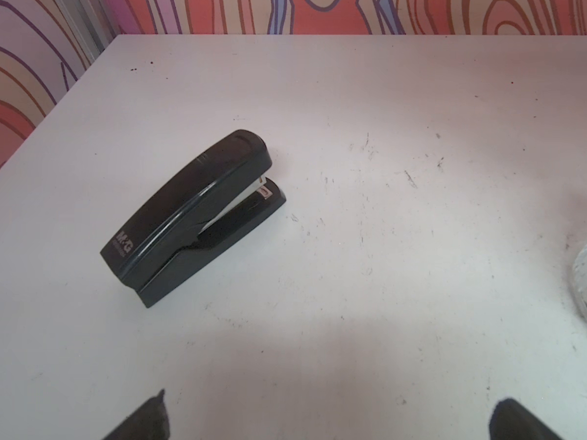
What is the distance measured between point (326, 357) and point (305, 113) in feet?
0.641

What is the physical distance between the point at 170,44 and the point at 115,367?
1.082 ft

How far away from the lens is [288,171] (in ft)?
0.802

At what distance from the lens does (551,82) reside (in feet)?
0.923

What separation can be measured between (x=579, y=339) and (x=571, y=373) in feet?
0.062

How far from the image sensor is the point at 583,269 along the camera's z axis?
0.529ft

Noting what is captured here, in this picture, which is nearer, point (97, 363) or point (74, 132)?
point (97, 363)

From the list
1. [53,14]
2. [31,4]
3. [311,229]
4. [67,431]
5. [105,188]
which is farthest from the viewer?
[53,14]

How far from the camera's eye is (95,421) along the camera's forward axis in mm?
158

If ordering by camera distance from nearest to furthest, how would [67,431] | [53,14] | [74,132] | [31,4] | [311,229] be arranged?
[67,431], [311,229], [74,132], [31,4], [53,14]

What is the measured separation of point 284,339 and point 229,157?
0.318 feet

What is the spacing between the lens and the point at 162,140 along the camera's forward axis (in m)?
0.281

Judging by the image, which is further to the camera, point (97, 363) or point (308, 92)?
point (308, 92)

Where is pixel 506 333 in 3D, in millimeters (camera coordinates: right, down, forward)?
(110, 55, 156)

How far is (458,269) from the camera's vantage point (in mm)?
181

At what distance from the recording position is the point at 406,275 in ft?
0.600

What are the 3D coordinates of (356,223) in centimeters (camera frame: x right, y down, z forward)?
(4.2, 0.2, 20.9)

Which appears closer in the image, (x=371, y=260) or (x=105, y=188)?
(x=371, y=260)

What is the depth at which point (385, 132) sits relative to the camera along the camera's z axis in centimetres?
26.1

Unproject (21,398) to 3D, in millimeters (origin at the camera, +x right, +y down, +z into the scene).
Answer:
(-128, 80, 168)

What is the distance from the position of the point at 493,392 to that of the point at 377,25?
1.243 ft

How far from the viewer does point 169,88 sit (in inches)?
12.95

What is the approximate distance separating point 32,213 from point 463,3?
17.47 inches
